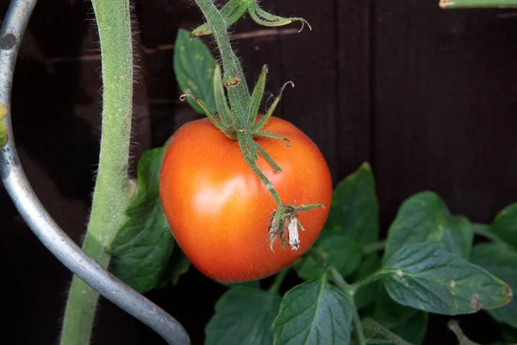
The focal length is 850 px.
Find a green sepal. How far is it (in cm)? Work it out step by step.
Pixel: (257, 97)
Edge pixels: (250, 126), (265, 65)
Span in pixels = sqrt((265 - 250)**2 + (126 - 65)**2) = 63 px
Actual span ~ 2.7 cm
Depth = focal length * actual span / span in pixels = 850 * 2.7 / 63 = 36.4 cm
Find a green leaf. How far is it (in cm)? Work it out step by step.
Pixel: (144, 230)
Edge pixels: (137, 289), (152, 149)
Span in pixels = sqrt((152 - 137)**2 + (289 - 149)**2) = 141 px
Actual span ~ 7.0 cm
Depth = focal length * actual span / span in pixels = 850 * 7.0 / 141 = 42.2 cm
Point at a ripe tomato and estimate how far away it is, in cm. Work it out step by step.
Pixel: (239, 198)
Edge pixels: (163, 203), (330, 193)
Span in pixels = sqrt((330 - 163)**2 + (203 - 193)**2) = 167 px
Actual span ~ 7.1 cm
Depth = focal length * actual span / span in pixels = 850 * 7.1 / 167 = 36.1 cm
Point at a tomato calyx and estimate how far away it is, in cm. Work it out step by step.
Pixel: (287, 225)
Edge pixels: (270, 249), (302, 205)
Span in pixels = sqrt((302 - 270)**2 + (249 - 205)**2) = 54 px
Actual span ~ 2.1 cm
Depth = focal length * actual span / span in pixels = 850 * 2.1 / 54 = 33.1 cm
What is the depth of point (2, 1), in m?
0.411
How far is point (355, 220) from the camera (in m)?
0.520
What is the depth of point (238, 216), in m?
0.349
